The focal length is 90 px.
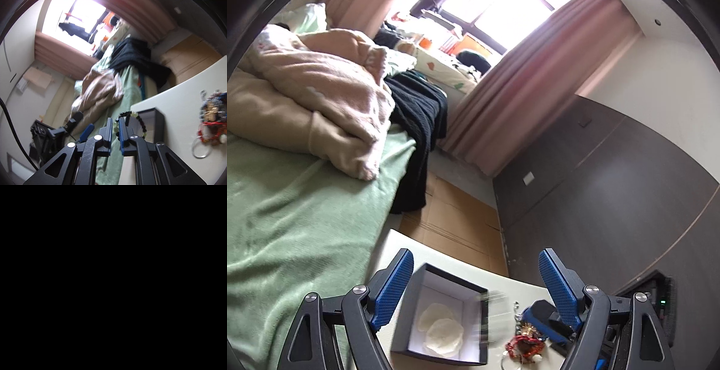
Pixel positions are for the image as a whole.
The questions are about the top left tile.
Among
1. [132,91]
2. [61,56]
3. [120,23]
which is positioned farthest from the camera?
[61,56]

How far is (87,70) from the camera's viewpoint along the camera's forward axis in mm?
1950

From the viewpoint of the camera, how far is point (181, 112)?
0.175m

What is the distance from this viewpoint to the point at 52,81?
1.950m

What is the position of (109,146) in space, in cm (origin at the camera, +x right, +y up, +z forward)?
(-0.4, -4.5, 7.2)

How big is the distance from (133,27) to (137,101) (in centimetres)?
122.7

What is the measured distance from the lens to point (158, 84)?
2.484 feet

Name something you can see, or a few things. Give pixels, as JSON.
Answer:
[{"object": "box", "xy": [149, 122]}]

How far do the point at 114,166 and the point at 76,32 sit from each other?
92.45 inches

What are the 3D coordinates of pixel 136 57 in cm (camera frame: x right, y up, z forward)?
(17.8, 32.3, 63.5)

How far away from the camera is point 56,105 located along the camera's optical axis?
1901 millimetres

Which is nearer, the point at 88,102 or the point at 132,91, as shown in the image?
the point at 132,91

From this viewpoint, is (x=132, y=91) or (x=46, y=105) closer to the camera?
(x=132, y=91)

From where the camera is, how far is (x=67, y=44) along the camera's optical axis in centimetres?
142.9

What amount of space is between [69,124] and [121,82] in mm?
454

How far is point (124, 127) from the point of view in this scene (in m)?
0.097

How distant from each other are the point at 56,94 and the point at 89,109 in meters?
1.949

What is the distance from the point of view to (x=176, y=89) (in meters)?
0.215
